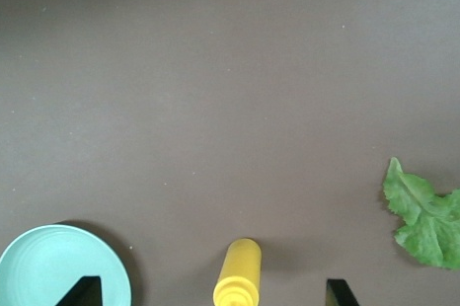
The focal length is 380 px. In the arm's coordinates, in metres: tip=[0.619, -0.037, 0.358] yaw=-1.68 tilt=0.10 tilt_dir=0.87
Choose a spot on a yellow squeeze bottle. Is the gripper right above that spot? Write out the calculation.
Yellow squeeze bottle: at (236, 292)
Where the gripper would land: (254, 176)
Gap right in the image ~ -0.012 m
Gap up in the image ~ -0.098 m
Image right, in the arm's axes = (cos(yaw), sin(yaw)) = (cos(-1.68), sin(-1.68)) = (-0.109, -0.994)
Image up, in the arm's axes = (-sin(yaw), cos(yaw)) = (0.994, -0.109)
Move = gap right * image right + gap up * image up = -0.012 * (-0.109, -0.994) + (-0.098) * (0.994, -0.109) = (-0.096, 0.023) m
Goal = tip + move = (0.619, -0.037) + (-0.096, 0.023) = (0.523, -0.014) m
Distance to move = sqrt((-0.096)**2 + 0.023**2) = 0.099 m
Lined up (within 0.02 m)? 0.099 >= 0.02, so no
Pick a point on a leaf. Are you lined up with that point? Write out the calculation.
Leaf: at (444, 231)
Where the gripper would land: (254, 176)
Gap right in the image ~ 0.250 m
Gap up in the image ~ -0.072 m
Image right, in the arm's axes = (cos(yaw), sin(yaw)) = (cos(-1.68), sin(-1.68)) = (-0.109, -0.994)
Image up, in the arm's axes = (-sin(yaw), cos(yaw)) = (0.994, -0.109)
Move = gap right * image right + gap up * image up = 0.250 * (-0.109, -0.994) + (-0.072) * (0.994, -0.109) = (-0.099, -0.241) m
Goal = tip + move = (0.619, -0.037) + (-0.099, -0.241) = (0.520, -0.278) m
Distance to move = sqrt((-0.099)**2 + (-0.241)**2) = 0.261 m
Lined up (within 0.02 m)? 0.261 >= 0.02, so no
